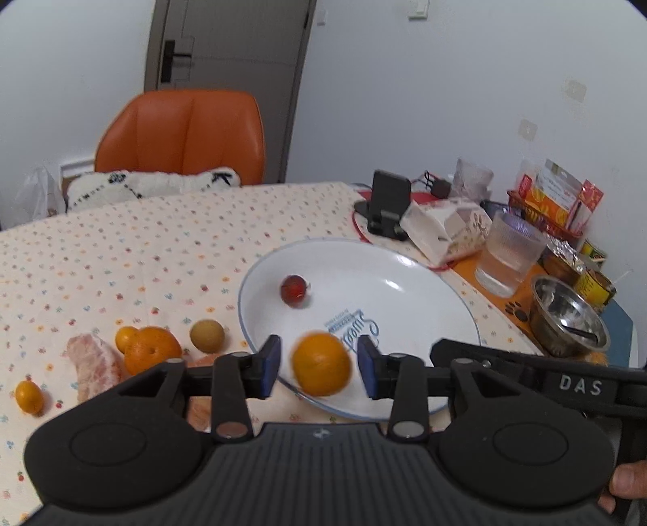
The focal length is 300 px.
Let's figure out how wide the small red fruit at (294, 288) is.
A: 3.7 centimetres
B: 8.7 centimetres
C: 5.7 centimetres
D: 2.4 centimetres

D

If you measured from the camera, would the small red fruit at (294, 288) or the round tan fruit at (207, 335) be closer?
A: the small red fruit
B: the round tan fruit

B

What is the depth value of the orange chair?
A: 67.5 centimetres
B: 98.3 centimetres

A

